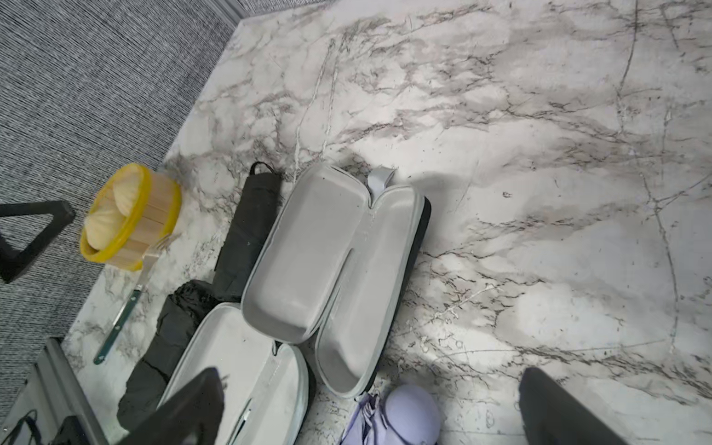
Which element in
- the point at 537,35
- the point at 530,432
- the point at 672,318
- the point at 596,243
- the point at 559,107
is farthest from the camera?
the point at 537,35

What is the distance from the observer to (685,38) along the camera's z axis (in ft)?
0.803

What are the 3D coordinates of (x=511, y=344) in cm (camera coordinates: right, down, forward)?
(12.2, 8.8, 23.7)

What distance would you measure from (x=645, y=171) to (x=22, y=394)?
944 millimetres

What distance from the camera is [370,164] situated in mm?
377

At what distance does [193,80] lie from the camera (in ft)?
2.233

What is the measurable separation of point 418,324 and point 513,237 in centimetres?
11.0

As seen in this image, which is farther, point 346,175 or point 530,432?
point 346,175

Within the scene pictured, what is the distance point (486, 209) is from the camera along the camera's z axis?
282mm

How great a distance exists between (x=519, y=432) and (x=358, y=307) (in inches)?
6.21

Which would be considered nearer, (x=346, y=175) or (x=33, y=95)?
(x=346, y=175)

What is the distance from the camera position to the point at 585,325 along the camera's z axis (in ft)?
0.712

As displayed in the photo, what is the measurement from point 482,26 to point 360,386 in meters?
0.385

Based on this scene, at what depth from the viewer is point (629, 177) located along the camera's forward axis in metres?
0.233

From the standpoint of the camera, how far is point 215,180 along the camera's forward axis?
53.5 cm

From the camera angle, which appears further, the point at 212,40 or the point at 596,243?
the point at 212,40

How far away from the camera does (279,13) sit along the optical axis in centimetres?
63.3

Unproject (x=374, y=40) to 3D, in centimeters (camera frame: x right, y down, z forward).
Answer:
(2.8, -25.1, 44.8)

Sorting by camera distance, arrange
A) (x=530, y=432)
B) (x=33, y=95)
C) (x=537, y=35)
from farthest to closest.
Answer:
(x=33, y=95) > (x=537, y=35) > (x=530, y=432)

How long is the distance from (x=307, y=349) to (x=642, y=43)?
421mm

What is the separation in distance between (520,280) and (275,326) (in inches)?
9.60

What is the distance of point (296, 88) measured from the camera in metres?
0.508

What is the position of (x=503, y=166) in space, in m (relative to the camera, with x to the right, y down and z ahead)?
(0.143, -0.050, 0.289)
